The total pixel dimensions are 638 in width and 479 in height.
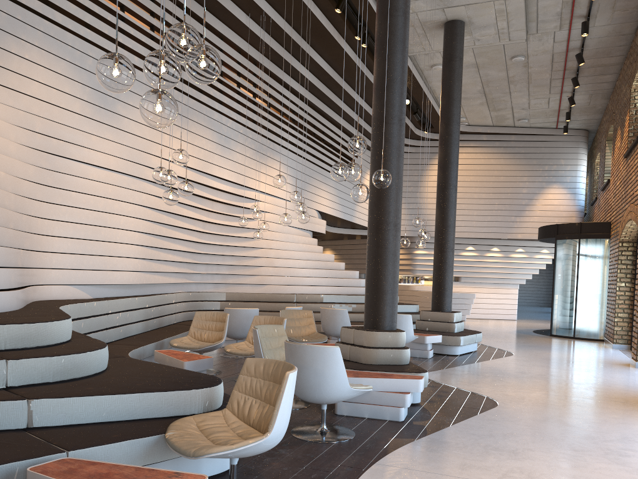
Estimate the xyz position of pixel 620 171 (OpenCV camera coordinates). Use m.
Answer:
(6.41, -1.43, 12.04)

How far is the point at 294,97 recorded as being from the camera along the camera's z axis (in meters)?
12.4

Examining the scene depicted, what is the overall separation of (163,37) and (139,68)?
5.52 m

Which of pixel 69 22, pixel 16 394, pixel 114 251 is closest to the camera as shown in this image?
pixel 16 394

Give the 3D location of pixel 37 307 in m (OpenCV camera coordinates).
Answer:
(-2.55, 0.61, 4.92)

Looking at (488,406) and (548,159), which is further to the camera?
(548,159)

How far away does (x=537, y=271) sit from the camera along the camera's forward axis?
19026 millimetres

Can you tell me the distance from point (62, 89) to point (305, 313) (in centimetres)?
437

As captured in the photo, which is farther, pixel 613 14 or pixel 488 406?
pixel 613 14

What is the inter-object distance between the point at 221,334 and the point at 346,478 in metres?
3.85

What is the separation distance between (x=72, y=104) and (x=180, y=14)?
2.88 meters

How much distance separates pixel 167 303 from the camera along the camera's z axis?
29.3 ft

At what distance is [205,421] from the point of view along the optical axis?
3184 mm

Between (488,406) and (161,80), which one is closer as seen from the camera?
(161,80)

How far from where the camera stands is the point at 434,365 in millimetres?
8174

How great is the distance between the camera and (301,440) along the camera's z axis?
416 cm

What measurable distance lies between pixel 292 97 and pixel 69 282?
7.30m

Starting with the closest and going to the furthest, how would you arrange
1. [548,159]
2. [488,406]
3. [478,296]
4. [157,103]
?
1. [157,103]
2. [488,406]
3. [548,159]
4. [478,296]

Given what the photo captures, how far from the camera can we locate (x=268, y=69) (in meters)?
11.1

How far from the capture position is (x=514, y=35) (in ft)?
36.3

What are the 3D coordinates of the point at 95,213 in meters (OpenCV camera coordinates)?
(-2.72, -0.31, 6.74)

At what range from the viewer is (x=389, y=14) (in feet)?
20.6

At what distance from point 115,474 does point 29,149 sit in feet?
14.9
